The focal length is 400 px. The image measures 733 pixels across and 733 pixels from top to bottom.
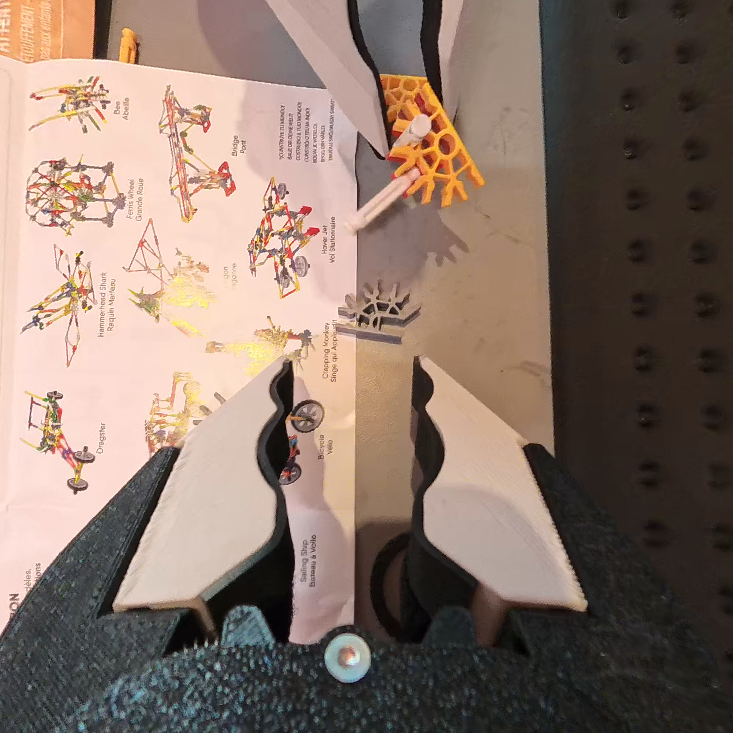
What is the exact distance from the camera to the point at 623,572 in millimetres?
64

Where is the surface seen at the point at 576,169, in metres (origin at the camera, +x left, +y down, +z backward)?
(-0.087, -0.080, -0.177)

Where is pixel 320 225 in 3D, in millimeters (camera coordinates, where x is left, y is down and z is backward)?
(21, -61, -184)

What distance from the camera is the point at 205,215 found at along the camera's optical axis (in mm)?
178

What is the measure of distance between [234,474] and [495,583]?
55 mm

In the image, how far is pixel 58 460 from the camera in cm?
15.4

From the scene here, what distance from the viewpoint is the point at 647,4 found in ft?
0.615

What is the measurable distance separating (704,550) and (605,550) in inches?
4.31

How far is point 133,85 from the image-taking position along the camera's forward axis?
0.183m

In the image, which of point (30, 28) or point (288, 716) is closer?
point (288, 716)

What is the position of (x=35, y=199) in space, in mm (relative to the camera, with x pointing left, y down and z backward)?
(139, -69, -171)

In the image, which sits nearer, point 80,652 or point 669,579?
point 80,652

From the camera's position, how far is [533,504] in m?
0.076

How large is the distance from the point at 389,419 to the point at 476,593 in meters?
0.108

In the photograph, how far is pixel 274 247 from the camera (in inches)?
7.09

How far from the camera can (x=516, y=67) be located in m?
0.205

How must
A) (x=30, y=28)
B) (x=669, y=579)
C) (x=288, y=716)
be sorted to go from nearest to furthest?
(x=288, y=716), (x=669, y=579), (x=30, y=28)

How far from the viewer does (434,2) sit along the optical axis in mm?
130

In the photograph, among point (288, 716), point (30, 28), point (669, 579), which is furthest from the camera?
point (30, 28)

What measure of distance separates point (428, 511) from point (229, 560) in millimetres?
37

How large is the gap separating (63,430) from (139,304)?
0.060m
